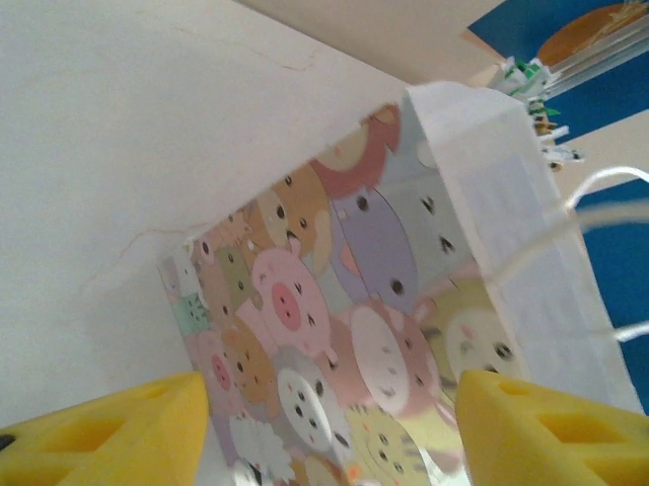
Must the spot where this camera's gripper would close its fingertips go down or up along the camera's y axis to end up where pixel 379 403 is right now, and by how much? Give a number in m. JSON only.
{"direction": "down", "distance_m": 0.040}

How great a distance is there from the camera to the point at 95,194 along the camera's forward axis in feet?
1.016

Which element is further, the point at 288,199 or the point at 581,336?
the point at 581,336

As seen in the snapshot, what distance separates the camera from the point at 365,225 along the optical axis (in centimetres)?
16.2

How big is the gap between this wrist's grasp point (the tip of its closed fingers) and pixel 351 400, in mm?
112

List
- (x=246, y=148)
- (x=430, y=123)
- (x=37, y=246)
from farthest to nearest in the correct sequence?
(x=246, y=148) → (x=37, y=246) → (x=430, y=123)

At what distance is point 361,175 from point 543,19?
0.652 meters

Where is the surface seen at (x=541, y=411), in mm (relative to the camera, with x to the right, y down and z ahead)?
(38, 30, 70)

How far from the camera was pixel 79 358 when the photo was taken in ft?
0.901

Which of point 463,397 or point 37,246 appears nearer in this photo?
point 463,397

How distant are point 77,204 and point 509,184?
0.301 metres

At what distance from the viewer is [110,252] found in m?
0.306

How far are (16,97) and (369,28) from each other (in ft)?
1.522

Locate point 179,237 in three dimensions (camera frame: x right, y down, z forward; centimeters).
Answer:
(-12.7, -0.4, 34.8)

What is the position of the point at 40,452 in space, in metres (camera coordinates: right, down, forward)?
(-0.043, 0.032, 0.060)

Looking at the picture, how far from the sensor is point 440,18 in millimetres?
586

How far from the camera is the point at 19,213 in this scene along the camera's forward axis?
27.4 centimetres

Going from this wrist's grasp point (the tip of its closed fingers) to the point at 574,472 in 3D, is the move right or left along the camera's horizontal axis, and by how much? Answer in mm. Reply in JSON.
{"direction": "right", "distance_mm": 32}

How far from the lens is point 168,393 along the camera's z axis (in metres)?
0.079

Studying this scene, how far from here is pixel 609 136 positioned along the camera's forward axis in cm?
71.3

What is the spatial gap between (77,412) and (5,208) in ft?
0.881

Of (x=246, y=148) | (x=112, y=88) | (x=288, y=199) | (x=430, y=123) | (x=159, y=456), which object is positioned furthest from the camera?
(x=246, y=148)

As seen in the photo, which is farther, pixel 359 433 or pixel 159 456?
pixel 359 433

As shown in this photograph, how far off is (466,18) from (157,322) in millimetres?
596

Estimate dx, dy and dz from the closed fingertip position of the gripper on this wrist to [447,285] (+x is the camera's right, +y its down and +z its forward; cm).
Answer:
(4.2, -2.0, 4.9)

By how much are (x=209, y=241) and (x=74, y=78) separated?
0.197 m

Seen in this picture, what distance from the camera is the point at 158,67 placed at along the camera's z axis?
1.238ft
